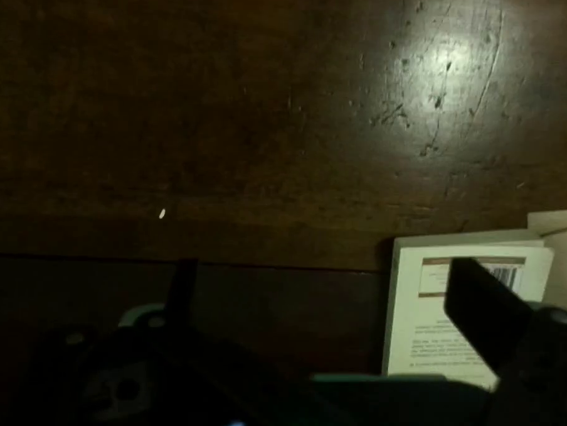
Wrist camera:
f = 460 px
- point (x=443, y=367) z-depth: 0.458 meters
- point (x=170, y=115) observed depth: 0.369 meters
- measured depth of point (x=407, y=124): 0.403 meters
